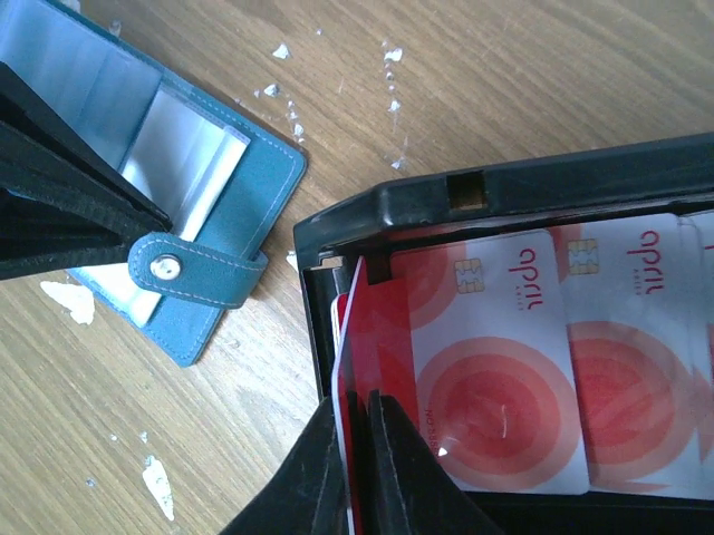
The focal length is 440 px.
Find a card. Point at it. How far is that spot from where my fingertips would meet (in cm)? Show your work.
Where the fingertips would meet: at (360, 419), depth ≈ 9.6 cm
Card: at (499, 422), depth ≈ 14.0 cm
Ahead = object depth - fingertip depth = 14.0 - 9.6 = 4.4 cm
Right of the fingertips ≈ 4.5 cm
Down from the fingertips ≈ 1.7 cm
Straight-line distance = sqrt(ahead^2 + right^2 + down^2) = sqrt(4.4^2 + 4.5^2 + 1.7^2) = 6.5 cm
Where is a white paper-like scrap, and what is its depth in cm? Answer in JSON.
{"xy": [75, 298], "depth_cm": 20.5}
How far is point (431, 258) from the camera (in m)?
0.138
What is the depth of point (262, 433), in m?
0.183
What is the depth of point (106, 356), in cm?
20.3
